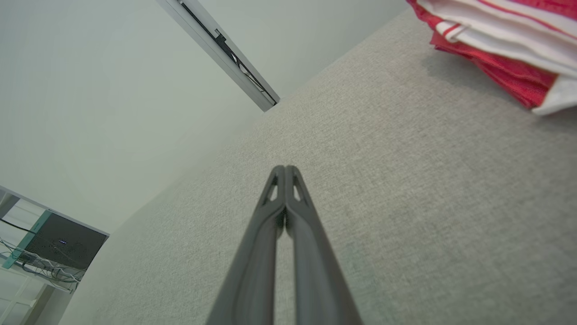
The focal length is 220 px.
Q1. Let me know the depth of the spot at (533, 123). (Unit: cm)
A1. about 12.2 cm

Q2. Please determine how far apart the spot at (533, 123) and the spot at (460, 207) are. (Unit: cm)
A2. about 6.7 cm

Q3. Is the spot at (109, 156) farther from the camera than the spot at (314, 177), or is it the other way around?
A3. the spot at (109, 156)

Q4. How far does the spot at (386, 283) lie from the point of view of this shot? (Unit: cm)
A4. about 12.3 cm

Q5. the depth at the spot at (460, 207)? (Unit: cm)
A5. about 12.2 cm

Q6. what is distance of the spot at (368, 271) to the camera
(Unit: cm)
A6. about 13.1 cm

